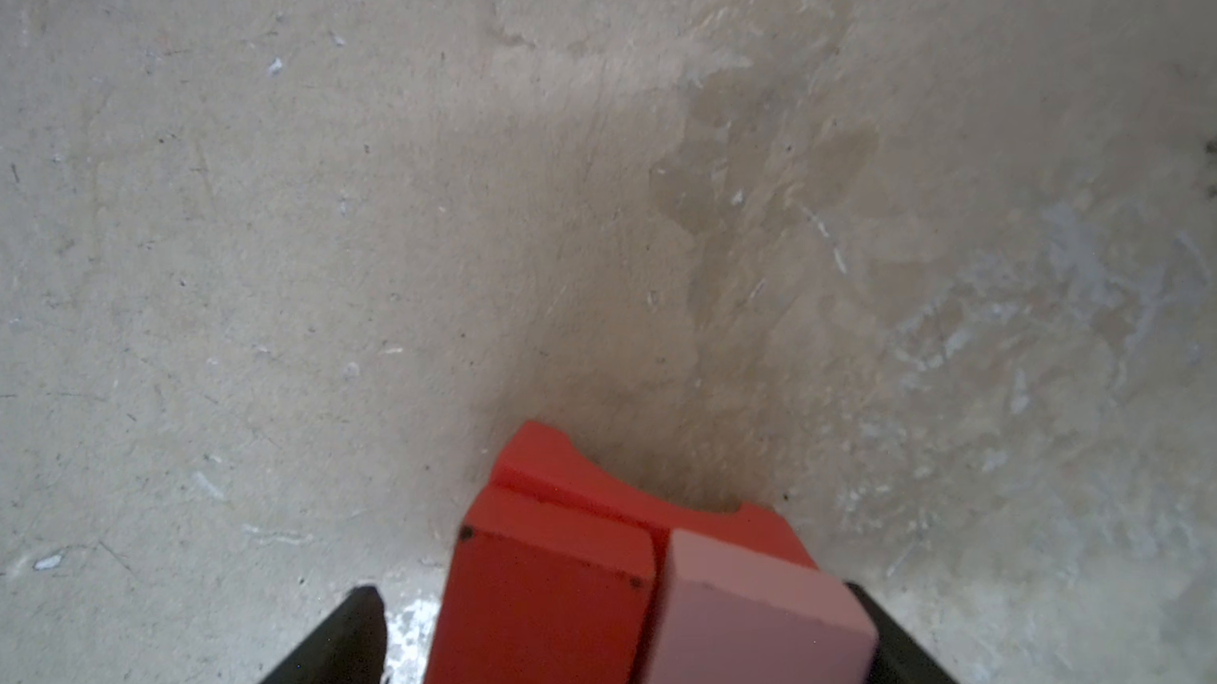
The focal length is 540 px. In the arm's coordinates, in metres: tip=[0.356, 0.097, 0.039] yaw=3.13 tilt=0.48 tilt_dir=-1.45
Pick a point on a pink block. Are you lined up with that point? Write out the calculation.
Pink block: at (750, 664)
Going straight down, the gripper lands at: (596, 620)
Error right in the picture ≈ 0.023 m
Error up in the picture ≈ 0.003 m
Picture right, in the arm's axes = (cos(yaw), sin(yaw)) = (cos(3.13), sin(3.13)) = (-1.000, 0.012)
Picture up, in the arm's axes = (-sin(yaw), cos(yaw)) = (-0.012, -1.000)
Move = error right × picture right + error up × picture up = 0.023 × (-1.000, 0.012) + 0.003 × (-0.012, -1.000) = (-0.023, -0.003) m
Target = tip + move = (0.356, 0.097) + (-0.023, -0.003) = (0.333, 0.094) m
Distance to move = √((-0.023)² + (-0.003)²) = 0.023 m
Lined up (within 0.02 m)? 0.023 ≥ 0.02, so no
